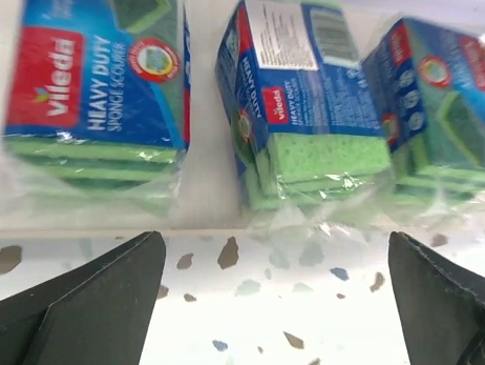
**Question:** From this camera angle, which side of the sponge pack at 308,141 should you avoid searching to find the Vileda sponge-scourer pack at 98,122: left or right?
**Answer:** right

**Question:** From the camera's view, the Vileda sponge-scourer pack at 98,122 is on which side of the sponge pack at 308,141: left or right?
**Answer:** left

